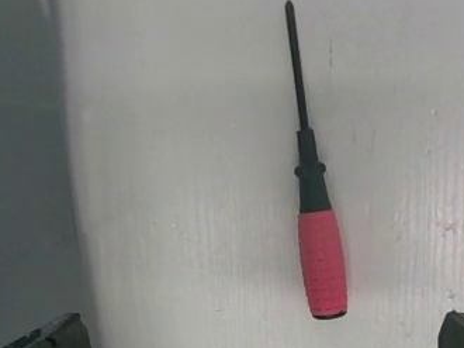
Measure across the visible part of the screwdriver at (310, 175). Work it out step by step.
Physical size ≈ 16.2 cm
Edges: (287, 2), (330, 319)
Apparent size = √((330 - 287)² + (319 - 2)²) = 320 px
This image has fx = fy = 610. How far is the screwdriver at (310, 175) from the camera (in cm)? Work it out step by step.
Depth = focal length · physical size / apparent size = 610 · 16.2 / 320 = 30.9 cm
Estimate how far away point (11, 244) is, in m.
0.26
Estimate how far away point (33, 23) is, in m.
0.29
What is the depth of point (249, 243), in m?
0.33
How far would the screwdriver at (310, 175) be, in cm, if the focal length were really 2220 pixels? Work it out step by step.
Depth = focal length · physical size / apparent size = 2220 · 16.2 / 320 = 112.4 cm
